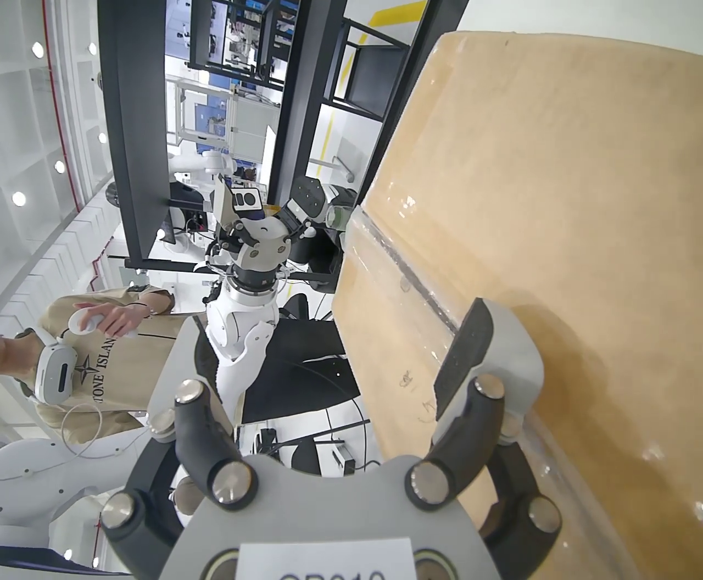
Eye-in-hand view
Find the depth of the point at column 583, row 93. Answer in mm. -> About 84mm from the camera.
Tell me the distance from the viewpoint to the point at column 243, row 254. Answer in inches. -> Depth: 12.2in.
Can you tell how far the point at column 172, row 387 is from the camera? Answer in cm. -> Roughly 8.1cm.
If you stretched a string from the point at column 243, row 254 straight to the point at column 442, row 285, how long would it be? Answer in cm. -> I'd say 24.1cm.
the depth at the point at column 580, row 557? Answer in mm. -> Maybe 80mm.
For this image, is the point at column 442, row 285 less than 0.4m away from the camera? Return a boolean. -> true
